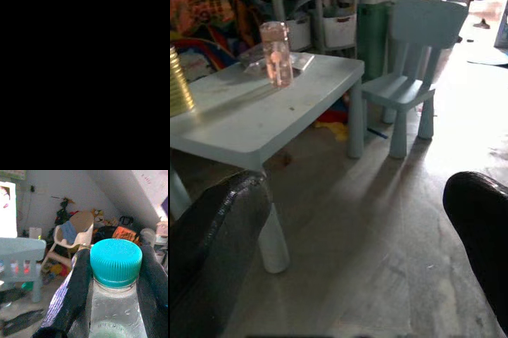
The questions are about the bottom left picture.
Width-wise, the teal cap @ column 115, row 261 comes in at 0.03 m.
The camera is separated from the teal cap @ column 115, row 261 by 0.07 m.
